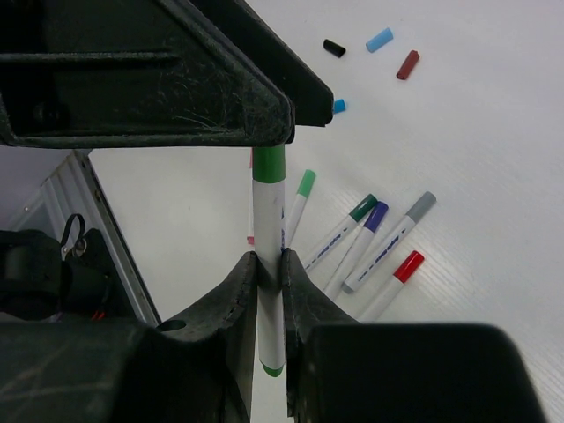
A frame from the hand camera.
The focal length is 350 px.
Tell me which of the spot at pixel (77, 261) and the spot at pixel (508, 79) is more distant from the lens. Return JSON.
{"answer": "spot at pixel (77, 261)"}
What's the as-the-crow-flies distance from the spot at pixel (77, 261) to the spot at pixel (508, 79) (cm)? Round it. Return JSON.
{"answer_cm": 58}
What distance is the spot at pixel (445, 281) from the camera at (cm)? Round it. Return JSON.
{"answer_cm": 30}
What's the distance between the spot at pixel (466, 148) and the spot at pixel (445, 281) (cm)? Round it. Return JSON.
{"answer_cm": 13}
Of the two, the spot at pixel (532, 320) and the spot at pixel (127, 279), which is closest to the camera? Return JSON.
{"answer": "spot at pixel (532, 320)"}
